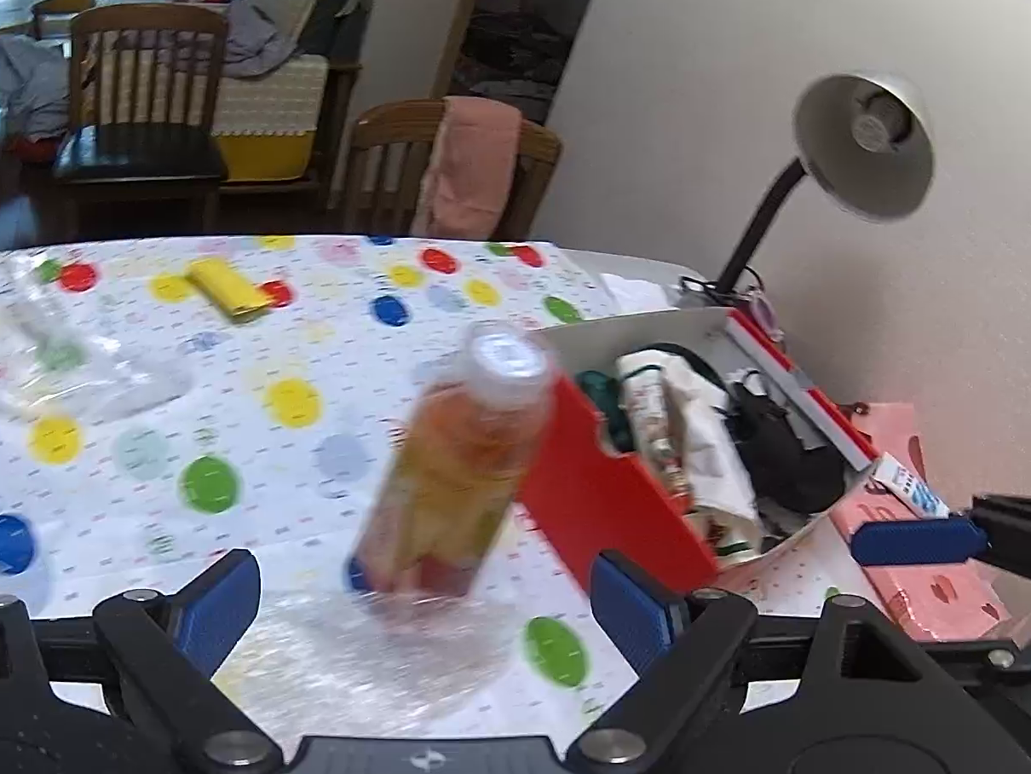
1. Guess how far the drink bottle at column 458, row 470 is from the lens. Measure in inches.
Somewhere near 11 inches.
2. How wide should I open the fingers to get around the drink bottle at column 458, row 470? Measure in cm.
Around 6 centimeters across.
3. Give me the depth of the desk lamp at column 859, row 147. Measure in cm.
That's 44 centimeters.
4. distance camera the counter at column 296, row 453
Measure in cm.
Somewhere near 43 centimeters.
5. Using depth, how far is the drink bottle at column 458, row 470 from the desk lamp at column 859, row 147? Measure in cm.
That's roughly 48 centimeters.
